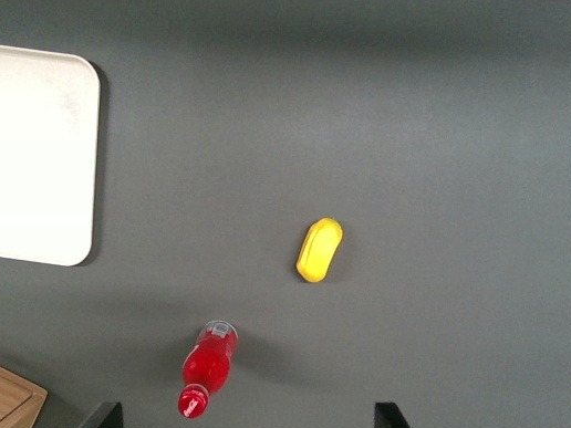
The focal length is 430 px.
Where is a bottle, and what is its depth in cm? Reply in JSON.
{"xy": [205, 369], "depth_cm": 45.7}
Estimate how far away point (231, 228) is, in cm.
56.4
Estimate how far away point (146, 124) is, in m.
0.54
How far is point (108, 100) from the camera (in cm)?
53.6
